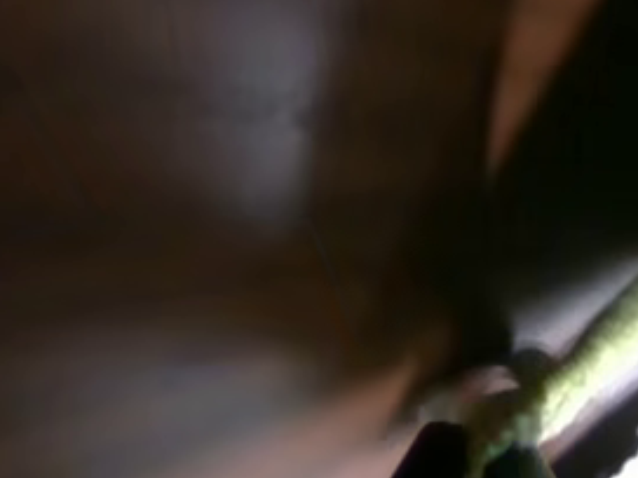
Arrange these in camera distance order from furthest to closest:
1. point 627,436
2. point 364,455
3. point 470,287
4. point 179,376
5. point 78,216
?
point 627,436, point 364,455, point 470,287, point 179,376, point 78,216

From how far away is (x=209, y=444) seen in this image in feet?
0.269

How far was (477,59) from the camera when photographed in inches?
2.38

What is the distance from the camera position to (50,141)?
0.137ft

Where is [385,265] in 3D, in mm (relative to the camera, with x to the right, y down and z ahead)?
(7, 3, 77)

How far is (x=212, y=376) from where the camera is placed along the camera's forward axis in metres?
0.072

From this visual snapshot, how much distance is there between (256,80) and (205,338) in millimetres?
26

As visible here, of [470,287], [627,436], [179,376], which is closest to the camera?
[179,376]

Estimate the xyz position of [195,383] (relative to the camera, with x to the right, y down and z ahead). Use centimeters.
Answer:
(-1.0, 1.2, 7.0)

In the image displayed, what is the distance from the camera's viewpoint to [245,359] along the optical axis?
7.3cm

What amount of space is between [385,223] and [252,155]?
0.021 meters

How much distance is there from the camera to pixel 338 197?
0.205ft

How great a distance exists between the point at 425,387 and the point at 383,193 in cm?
5.7

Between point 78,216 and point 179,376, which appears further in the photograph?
point 179,376

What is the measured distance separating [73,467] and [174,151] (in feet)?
0.105

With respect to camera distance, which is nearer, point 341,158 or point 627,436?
point 341,158

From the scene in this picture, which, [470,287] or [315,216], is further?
[470,287]

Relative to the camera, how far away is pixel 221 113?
48 mm

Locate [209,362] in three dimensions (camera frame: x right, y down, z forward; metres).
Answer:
(-0.009, 0.010, 0.069)

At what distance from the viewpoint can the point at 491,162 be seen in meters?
0.075

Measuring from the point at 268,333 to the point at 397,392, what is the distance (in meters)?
0.041

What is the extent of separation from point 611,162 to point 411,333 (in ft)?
0.117

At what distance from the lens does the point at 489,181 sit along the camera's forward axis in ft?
0.257
